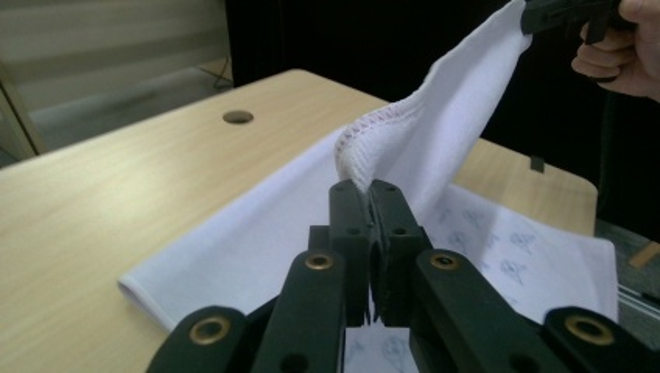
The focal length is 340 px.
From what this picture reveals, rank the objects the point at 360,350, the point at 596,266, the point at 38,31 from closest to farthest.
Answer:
the point at 360,350
the point at 596,266
the point at 38,31

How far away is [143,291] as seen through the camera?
295 millimetres

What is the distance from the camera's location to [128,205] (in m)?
0.371

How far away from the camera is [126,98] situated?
1.842m

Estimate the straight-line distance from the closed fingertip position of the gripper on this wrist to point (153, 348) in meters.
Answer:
0.245

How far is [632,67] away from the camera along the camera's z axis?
0.337 metres

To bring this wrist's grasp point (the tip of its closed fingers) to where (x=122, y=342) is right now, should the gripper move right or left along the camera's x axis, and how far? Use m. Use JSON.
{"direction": "left", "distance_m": 0.172}

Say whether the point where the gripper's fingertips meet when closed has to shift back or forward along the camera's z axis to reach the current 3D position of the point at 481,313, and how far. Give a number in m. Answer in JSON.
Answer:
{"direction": "back", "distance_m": 0.057}

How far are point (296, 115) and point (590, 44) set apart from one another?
40.1 cm

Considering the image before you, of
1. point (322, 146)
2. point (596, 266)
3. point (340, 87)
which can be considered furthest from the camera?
point (340, 87)

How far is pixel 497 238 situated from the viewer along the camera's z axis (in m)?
0.398

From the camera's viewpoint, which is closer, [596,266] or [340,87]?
[596,266]

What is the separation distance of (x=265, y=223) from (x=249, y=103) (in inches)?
11.54

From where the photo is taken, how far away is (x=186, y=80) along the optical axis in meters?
2.091

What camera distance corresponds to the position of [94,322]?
10.66 inches

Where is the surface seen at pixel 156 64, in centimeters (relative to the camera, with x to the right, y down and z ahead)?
(-81.2, -57.3, 156.8)

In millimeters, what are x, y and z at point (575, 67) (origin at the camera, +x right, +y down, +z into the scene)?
(263, -128, 360)

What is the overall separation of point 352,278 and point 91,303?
0.300 meters

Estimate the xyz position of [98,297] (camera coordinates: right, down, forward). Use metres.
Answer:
(-0.198, 0.095, 0.287)

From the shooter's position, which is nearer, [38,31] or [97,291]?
[97,291]

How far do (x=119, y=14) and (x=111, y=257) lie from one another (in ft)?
4.687

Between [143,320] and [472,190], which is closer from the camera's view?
[143,320]

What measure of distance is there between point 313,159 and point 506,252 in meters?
0.271

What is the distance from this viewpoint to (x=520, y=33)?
303 mm

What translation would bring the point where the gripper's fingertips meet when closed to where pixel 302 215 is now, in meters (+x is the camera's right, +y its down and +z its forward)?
(-0.042, 0.031, 0.284)

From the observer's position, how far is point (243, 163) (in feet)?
1.496

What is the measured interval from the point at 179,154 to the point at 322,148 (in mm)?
200
